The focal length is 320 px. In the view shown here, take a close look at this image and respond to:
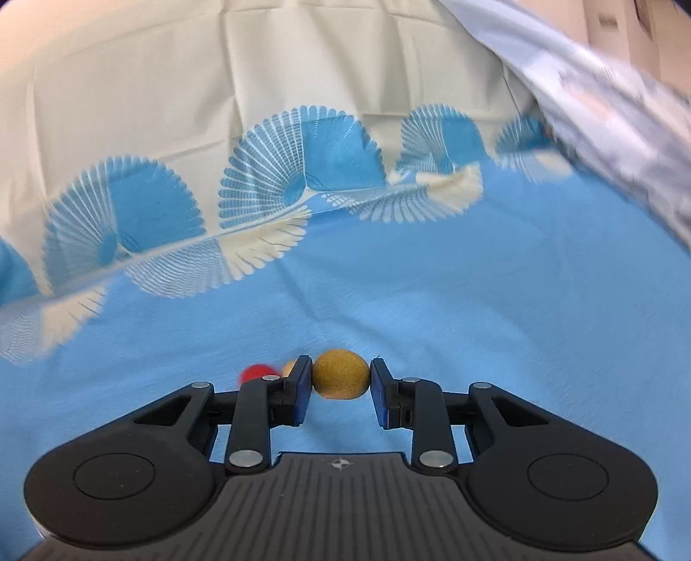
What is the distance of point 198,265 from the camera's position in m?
0.374

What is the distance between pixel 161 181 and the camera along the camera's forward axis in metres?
0.386

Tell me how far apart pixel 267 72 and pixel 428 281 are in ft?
1.242

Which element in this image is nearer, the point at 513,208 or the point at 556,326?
the point at 556,326

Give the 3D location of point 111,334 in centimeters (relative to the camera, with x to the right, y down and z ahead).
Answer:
(-25.2, 4.9, 28.6)

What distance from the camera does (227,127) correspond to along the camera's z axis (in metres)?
0.402

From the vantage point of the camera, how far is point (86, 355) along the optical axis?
26.2cm

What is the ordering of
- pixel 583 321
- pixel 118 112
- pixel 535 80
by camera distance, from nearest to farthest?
pixel 583 321 → pixel 118 112 → pixel 535 80

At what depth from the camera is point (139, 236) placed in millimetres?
395

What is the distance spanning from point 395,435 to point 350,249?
0.223 m

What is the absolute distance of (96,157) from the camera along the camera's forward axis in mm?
330

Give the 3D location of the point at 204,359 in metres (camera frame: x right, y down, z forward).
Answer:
(-0.114, 0.058, 0.248)

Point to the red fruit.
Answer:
[255, 372]

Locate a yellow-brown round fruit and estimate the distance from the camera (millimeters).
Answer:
(340, 374), 126 millimeters

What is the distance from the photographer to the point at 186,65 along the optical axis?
34.3cm

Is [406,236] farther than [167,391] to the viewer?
Yes

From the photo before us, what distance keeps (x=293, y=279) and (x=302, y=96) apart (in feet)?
0.956

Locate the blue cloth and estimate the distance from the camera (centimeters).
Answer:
[475,281], 28.3 centimeters

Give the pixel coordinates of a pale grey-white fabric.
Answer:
[605, 99]

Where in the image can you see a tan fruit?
(288,367)

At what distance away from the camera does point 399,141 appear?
19.21 inches

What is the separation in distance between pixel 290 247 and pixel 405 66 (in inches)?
16.03
